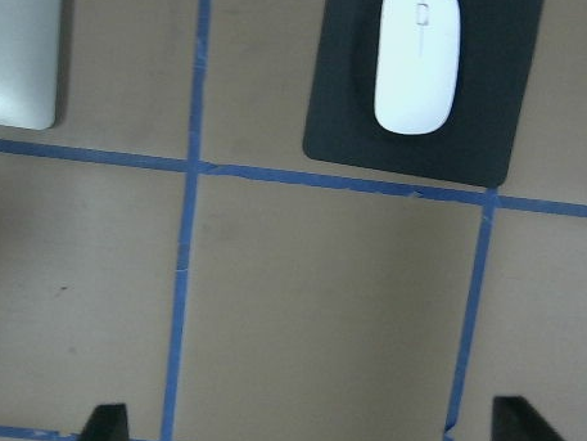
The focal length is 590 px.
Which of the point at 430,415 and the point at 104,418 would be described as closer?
the point at 104,418

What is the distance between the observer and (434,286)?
49.5 centimetres

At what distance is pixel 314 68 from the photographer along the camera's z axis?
45.2cm

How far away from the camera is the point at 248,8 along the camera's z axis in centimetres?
44.0

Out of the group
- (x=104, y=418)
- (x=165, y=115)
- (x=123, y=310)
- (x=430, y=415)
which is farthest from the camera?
(x=430, y=415)

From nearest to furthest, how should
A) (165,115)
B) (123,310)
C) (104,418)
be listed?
(104,418) < (165,115) < (123,310)

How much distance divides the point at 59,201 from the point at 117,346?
128 mm

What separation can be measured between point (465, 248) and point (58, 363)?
0.347 meters

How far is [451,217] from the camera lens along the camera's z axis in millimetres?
484

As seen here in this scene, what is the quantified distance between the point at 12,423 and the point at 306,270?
0.279 metres

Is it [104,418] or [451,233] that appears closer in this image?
[104,418]

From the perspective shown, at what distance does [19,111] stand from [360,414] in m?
0.369

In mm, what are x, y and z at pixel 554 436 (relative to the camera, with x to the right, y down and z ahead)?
(55, 45, 129)

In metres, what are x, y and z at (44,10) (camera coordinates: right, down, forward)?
(-0.185, -0.155, 0.426)

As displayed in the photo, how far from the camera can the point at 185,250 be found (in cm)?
47.5

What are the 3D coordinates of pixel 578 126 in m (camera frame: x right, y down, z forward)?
(0.225, -0.074, 0.475)

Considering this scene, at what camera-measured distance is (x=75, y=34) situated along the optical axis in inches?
17.13

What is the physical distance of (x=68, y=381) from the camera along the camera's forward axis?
491 mm

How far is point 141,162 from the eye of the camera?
18.05 inches

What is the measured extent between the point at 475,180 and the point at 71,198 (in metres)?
0.321

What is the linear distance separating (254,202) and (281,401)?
0.172 m

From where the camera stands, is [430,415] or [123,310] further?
[430,415]

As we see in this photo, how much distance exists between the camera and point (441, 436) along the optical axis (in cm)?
52.3
